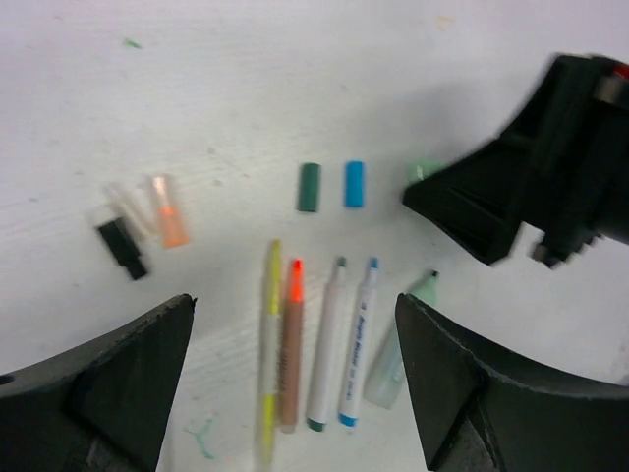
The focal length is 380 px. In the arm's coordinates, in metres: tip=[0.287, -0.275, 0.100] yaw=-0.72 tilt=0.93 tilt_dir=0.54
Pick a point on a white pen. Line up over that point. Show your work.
White pen: at (326, 358)
Going straight down, the gripper lands at: (248, 283)
Error right in the picture: about 0.051 m
Error up in the picture: about -0.051 m
Picture right, in the arm's axes = (cos(yaw), sin(yaw)) = (cos(-0.72), sin(-0.72)) = (0.752, -0.659)
Picture up, in the arm's axes = (-sin(yaw), cos(yaw)) = (0.659, 0.752)
Move = error right * picture right + error up * picture up = 0.051 * (0.752, -0.659) + (-0.051) * (0.659, 0.752) = (0.005, -0.072) m
Goal = tip + move = (0.287, -0.275) + (0.005, -0.072) = (0.292, -0.347) m
Length of the move = sqrt(0.005^2 + (-0.072)^2) = 0.072 m
Lined up to begin with (within 0.02 m)? 0.072 >= 0.02, so no
